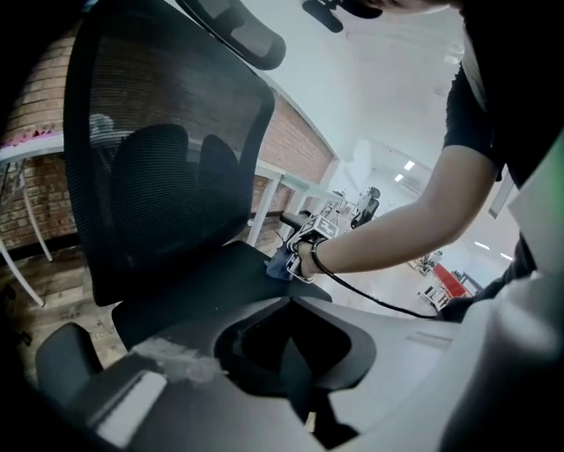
> Please determine whether the surface at 356,147 is closer to the camera than the surface at 241,165.
Nope.
> Please determine whether the surface at 227,173 is closer to the camera than the surface at 261,149.
Yep.
> Please determine whether the surface at 208,224 is closer to the camera than the surface at 297,123.
Yep.
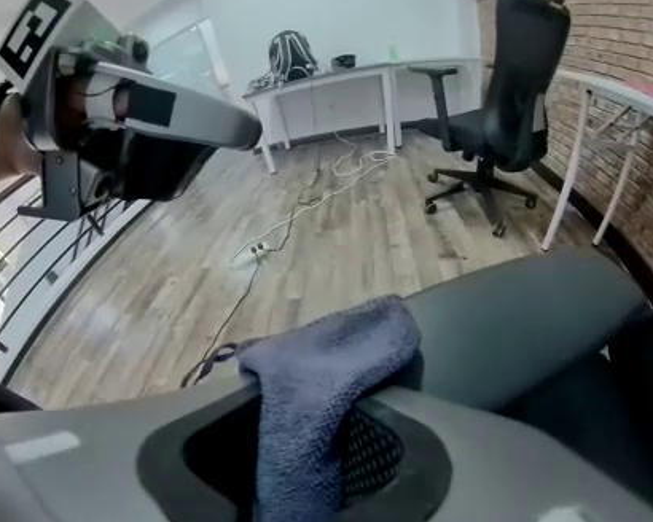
> Please determine whether the surface at 365,260 is closer to the camera than the surface at 193,64.
Yep.
> Please determine whether the surface at 316,293 is closer to the camera than the surface at 451,164.
Yep.
> Please determine whether the surface at 115,244 is closer to the camera than the surface at 505,209.
Nope.
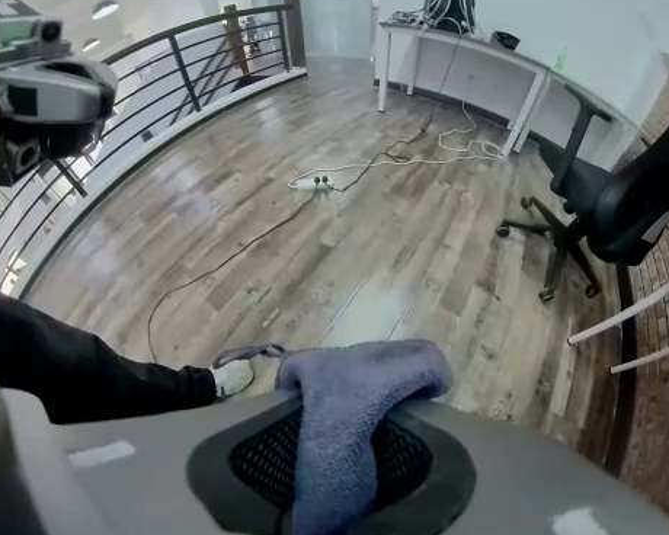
> Please determine whether the surface at 279,330 is closer to the camera than the blue-grey cloth at 357,397.
Nope.
> Please determine whether the surface at 508,109 is closer to the camera than the surface at 249,338.
Nope.
> Please determine whether the surface at 229,202 is closer to the camera than the surface at 179,179.
Yep.
